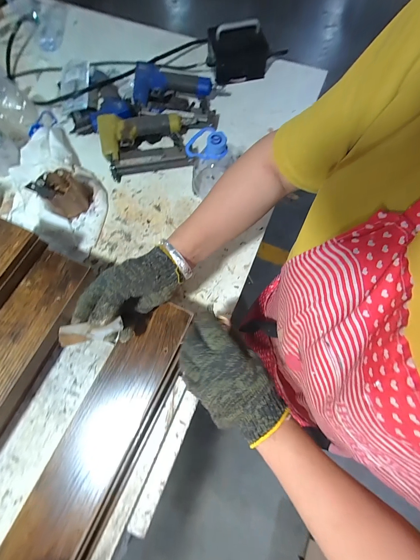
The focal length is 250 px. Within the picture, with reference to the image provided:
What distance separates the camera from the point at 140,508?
0.352 meters

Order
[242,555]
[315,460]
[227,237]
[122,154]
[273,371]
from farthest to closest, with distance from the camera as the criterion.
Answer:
1. [242,555]
2. [122,154]
3. [273,371]
4. [227,237]
5. [315,460]

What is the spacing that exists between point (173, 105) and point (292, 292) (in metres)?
0.551

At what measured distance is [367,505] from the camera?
0.708 ft

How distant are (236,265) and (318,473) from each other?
317 mm

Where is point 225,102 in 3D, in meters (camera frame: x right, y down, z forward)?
(0.038, -0.433, 0.606)

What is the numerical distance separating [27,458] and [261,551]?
1.255 metres

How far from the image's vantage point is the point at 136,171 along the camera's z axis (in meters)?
0.542

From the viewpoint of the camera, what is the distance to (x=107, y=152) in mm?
526

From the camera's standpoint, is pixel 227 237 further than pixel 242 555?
No

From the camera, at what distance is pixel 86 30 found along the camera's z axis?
77.5 cm

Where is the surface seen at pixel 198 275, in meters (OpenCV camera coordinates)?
(-0.022, -0.008, 0.464)

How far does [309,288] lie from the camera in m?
0.237

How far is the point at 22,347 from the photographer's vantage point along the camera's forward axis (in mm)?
355

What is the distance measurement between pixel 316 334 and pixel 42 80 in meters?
0.896

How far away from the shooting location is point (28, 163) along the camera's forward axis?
1.754 ft

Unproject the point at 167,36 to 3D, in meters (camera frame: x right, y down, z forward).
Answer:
(-0.114, -0.646, 0.660)

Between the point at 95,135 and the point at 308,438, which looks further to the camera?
the point at 95,135

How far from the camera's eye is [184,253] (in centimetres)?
32.6

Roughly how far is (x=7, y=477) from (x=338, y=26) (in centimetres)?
278.0

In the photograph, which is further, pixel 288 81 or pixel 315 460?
pixel 288 81

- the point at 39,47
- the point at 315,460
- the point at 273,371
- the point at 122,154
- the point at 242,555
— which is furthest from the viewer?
the point at 242,555

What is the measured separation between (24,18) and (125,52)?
10.28 inches
